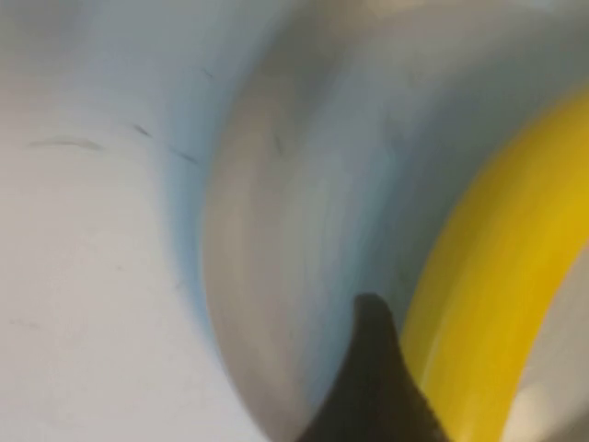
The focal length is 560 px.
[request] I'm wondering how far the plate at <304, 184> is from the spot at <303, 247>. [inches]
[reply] 0.9 in
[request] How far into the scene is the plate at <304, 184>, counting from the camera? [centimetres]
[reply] 19.0 cm
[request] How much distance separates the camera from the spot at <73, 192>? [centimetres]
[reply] 19.2 cm
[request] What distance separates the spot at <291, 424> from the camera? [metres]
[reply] 0.200 m
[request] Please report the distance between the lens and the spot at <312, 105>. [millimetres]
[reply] 182 mm
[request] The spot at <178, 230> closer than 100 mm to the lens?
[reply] No
